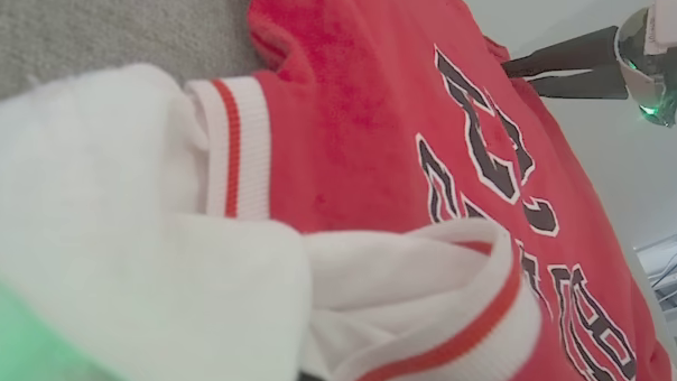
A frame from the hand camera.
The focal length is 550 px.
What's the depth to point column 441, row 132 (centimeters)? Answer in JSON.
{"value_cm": 21.7}
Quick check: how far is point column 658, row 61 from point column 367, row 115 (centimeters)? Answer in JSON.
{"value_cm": 25.9}
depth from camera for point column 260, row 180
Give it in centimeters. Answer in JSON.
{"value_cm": 11.2}
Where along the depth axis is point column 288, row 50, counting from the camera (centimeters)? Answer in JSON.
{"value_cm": 14.7}
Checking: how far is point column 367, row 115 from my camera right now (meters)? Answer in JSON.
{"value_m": 0.149}
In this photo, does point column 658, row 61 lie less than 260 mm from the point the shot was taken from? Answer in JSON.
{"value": false}
